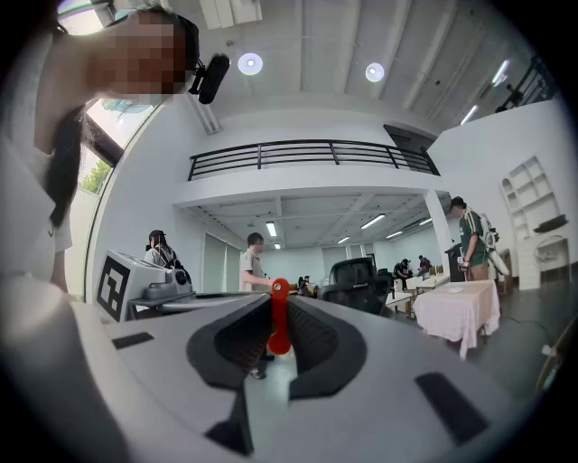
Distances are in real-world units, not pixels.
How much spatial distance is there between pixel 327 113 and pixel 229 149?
281.5cm

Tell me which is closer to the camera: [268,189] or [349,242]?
[268,189]

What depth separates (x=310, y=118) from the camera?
2.918 meters

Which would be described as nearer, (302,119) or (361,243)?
(302,119)

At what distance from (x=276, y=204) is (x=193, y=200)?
1.579m

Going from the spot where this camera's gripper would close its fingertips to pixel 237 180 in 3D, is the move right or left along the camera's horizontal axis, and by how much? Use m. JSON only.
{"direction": "left", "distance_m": 0.823}

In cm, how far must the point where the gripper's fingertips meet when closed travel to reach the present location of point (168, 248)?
153.6

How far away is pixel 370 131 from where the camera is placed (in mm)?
2828

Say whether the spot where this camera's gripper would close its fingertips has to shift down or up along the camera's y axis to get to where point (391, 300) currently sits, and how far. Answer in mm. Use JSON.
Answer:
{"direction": "down", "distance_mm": 998}

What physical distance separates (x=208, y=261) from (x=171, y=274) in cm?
388.1

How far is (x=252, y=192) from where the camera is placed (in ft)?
6.993

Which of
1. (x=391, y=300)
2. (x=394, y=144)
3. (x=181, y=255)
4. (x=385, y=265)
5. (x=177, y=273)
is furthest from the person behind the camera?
(x=385, y=265)

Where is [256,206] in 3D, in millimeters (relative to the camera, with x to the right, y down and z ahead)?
(-654, -570, 3091)

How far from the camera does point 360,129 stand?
111.40 inches

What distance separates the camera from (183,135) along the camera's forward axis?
2180 mm

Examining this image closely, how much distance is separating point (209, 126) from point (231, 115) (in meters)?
0.683

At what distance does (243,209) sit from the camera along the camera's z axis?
3.178m

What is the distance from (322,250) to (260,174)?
12.754ft

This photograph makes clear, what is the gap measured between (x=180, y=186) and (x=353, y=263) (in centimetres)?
312.0

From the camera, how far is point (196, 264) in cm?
283.3

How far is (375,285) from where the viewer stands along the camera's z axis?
76.2cm

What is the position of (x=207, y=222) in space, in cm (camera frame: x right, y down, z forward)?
(-203.8, -22.0, 329.2)

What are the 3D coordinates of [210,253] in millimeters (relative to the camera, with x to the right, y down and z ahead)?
(-2110, 635, 3579)

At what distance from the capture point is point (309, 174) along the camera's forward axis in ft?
7.169

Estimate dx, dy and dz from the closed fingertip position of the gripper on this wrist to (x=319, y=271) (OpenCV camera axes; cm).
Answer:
(128.8, 147.0, 483.3)

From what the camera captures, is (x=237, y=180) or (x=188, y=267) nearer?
(x=237, y=180)

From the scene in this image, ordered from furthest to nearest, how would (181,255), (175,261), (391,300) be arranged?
1. (181,255)
2. (391,300)
3. (175,261)
